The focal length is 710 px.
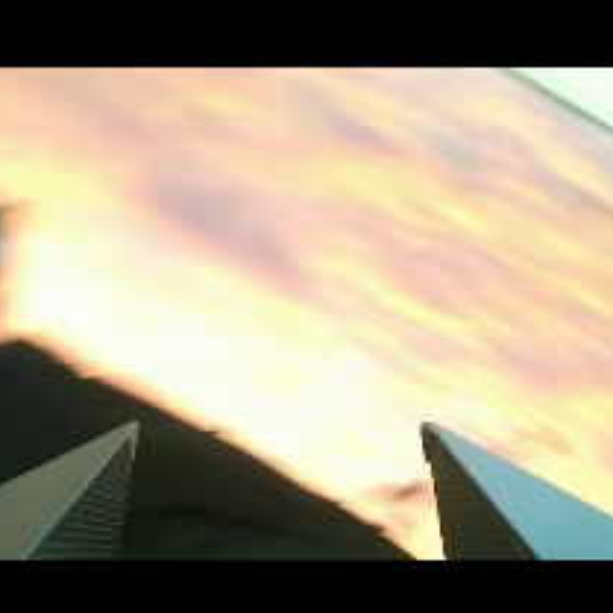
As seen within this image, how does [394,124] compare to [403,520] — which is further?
[394,124]

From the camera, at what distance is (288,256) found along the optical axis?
1.557 ft

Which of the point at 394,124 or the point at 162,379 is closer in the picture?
the point at 162,379

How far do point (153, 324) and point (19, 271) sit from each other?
0.280 feet

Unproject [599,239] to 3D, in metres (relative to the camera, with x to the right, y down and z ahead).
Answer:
(0.232, -0.053, 0.569)

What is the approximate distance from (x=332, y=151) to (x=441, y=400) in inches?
8.01

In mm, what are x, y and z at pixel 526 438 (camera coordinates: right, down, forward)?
(142, 86, 461)

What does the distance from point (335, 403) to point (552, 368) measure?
165 mm

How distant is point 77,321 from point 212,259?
9.6 centimetres

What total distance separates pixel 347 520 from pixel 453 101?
368 millimetres

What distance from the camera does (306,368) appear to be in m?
0.438

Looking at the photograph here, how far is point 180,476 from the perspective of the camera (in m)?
0.380

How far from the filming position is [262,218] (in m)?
0.483

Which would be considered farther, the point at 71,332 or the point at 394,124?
the point at 394,124

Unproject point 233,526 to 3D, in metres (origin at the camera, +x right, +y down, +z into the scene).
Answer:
(-0.039, 0.118, 0.375)

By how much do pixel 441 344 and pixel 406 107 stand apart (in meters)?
0.213

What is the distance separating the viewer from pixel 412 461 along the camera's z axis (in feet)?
1.404

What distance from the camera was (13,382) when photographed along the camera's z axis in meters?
0.377

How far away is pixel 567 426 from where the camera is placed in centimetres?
47.3

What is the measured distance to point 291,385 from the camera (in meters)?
0.428

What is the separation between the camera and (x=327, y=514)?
0.396m
